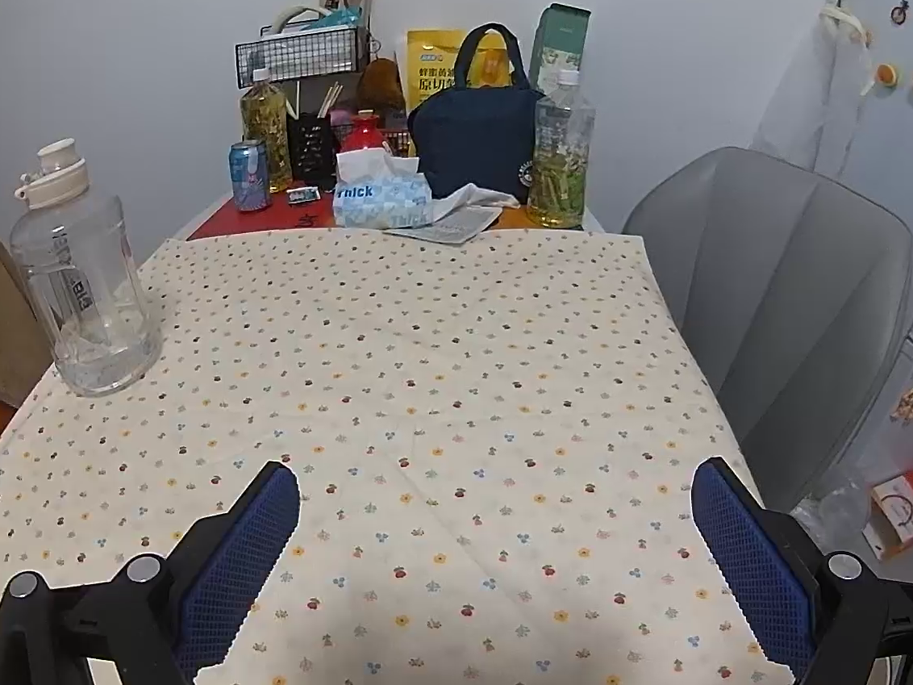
How long is the tissue box seen at column 378, row 201, as best you can tell, in cm? around 13.5 centimetres
Distance of the blue drink can from the lens, in cm? around 70.1 centimetres
Kindly provide the distance between the navy bag seen at column 468, row 135 and the tissue box seen at column 378, row 201. (Unit: cm) around 18.8 centimetres
